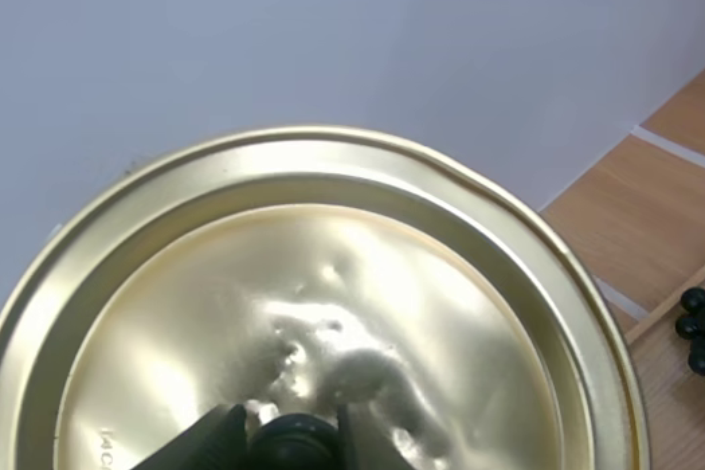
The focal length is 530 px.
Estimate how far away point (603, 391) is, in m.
0.13
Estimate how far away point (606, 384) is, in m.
0.13
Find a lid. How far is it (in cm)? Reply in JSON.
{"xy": [301, 269], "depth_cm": 14.6}
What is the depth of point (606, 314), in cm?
13.2
